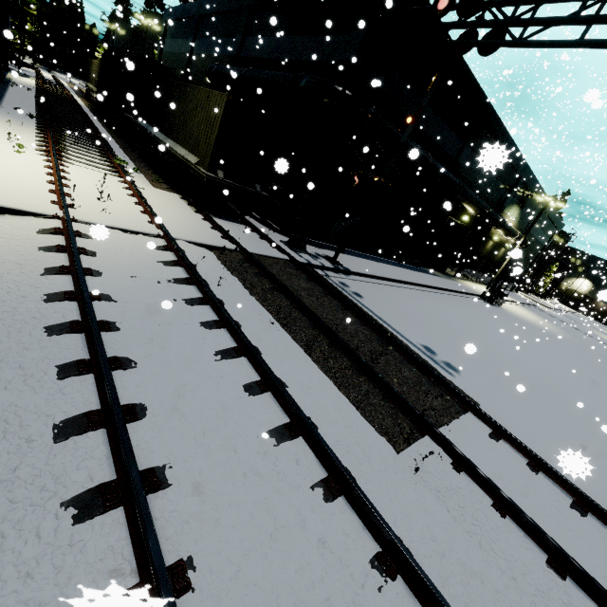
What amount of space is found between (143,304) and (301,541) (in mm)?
4178

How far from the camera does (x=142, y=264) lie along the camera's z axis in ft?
20.9

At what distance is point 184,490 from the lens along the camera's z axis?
2.86 metres

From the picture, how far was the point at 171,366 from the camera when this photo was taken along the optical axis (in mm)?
4191

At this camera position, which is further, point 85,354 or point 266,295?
point 266,295

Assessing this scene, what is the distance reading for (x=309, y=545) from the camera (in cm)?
291

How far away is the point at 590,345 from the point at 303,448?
36.8m

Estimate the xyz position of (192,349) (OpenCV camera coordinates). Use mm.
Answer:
(-1714, 707, 4668)

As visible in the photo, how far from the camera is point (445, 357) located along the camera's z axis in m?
9.56

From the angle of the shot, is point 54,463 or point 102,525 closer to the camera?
point 102,525

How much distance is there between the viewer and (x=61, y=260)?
17.3 ft

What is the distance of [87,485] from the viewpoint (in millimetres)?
2596

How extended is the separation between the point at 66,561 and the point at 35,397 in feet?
5.48

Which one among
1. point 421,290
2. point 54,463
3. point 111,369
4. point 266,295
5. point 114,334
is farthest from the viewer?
point 421,290

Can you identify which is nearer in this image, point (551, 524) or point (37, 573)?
point (37, 573)

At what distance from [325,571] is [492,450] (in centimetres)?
453

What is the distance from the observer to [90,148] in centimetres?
1382

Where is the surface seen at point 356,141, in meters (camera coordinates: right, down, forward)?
(2.56, -7.86, 14.75)

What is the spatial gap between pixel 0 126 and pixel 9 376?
1360 cm

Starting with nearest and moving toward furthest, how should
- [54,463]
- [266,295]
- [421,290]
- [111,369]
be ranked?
[54,463], [111,369], [266,295], [421,290]

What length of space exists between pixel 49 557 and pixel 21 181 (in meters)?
8.61

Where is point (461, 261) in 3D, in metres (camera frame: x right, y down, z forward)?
(15.33, -4.10, 29.47)

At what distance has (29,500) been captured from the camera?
2.41 m
